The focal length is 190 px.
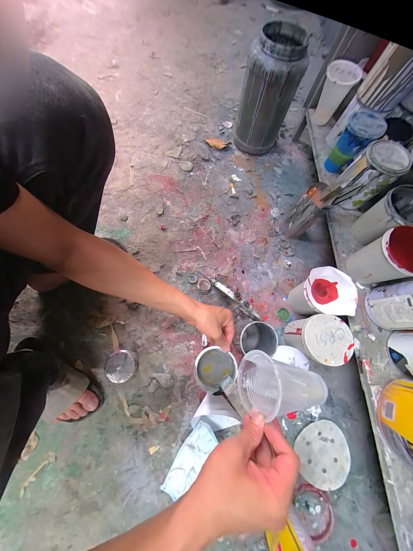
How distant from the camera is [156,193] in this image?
0.657 metres

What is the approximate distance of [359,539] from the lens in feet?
1.398

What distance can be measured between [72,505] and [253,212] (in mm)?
911

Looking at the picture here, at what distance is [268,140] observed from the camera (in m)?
0.680

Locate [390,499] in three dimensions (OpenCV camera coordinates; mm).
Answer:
(357, 434, 361)

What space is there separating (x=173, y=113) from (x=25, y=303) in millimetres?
872

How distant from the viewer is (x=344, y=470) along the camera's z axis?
0.463 metres

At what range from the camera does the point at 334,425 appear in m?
0.491

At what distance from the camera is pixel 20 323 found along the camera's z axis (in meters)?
0.509

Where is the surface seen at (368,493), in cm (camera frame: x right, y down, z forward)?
(39.7, 53.5, 45.6)

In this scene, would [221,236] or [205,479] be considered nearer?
[205,479]

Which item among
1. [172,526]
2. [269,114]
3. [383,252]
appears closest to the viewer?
[172,526]

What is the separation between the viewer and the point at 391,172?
430 millimetres

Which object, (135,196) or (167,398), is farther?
(135,196)

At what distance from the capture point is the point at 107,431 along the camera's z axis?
45.7 cm

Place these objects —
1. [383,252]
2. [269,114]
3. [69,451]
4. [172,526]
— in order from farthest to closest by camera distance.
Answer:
[269,114] > [69,451] > [383,252] > [172,526]

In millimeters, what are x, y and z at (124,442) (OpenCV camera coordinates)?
(-201, 407, 453)

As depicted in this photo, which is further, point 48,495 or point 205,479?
point 48,495

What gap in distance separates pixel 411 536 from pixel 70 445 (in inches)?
27.99

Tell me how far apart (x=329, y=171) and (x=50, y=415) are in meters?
0.988

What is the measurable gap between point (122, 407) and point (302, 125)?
3.785ft

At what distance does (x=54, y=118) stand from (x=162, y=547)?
448 mm

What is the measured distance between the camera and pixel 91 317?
0.531 meters
